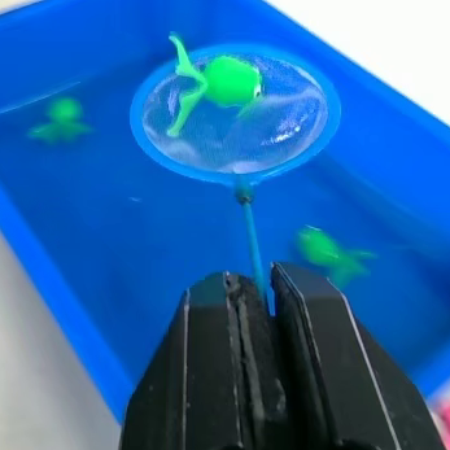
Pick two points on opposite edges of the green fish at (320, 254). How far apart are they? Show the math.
Real size ~ 3.8 cm
Opposite edges: (297, 244), (364, 274)
Size in the image = sqrt((364 - 297)**2 + (274 - 244)**2) = 73 px
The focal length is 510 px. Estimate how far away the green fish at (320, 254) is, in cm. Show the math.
Distance from the camera = focal length * real size / size in the image = 510 * 3.8 / 73 = 26.5 cm
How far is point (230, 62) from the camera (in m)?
0.184
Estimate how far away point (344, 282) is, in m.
0.254
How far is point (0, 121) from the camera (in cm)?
31.3
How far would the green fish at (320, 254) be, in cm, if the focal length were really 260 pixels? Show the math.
Distance from the camera = focal length * real size / size in the image = 260 * 3.8 / 73 = 13.5 cm
